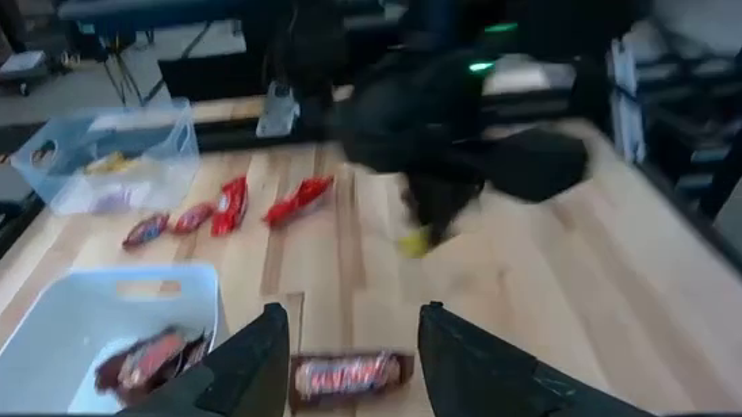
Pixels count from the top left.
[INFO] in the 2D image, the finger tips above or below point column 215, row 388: Above.
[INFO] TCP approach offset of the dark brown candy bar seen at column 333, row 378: 0.16 m.
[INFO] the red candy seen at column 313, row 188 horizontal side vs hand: Left.
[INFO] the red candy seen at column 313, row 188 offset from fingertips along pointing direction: 0.39 m.
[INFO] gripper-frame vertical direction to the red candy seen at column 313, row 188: Down.
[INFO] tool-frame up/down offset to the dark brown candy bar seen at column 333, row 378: Down 0.14 m.
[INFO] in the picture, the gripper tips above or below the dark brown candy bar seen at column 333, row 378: Above.
